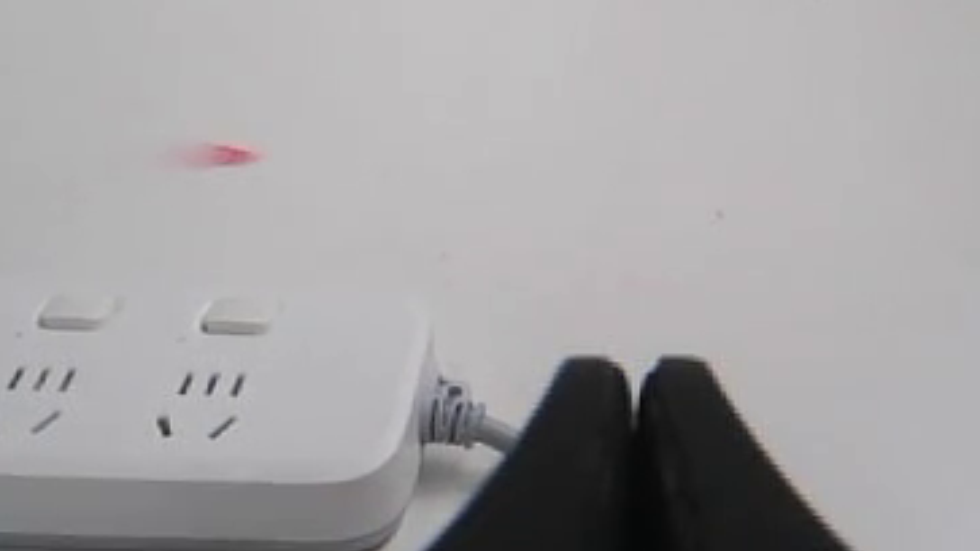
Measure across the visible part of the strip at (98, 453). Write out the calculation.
True span ≈ 6.4 cm
Edges: (95, 547), (104, 293)
Span in pixels = √((104 − 95)² + (547 − 293)²) = 254 px
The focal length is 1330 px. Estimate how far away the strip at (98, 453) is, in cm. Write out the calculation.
Distance = focal length × true span / span in pixels = 1330 × 6.4 / 254 = 33.5 cm
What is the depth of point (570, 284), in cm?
41.0
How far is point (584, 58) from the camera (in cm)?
52.4
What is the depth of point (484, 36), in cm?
53.6
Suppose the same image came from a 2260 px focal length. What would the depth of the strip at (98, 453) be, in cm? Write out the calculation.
Distance = focal length × true span / span in pixels = 2260 × 6.4 / 254 = 56.9 cm
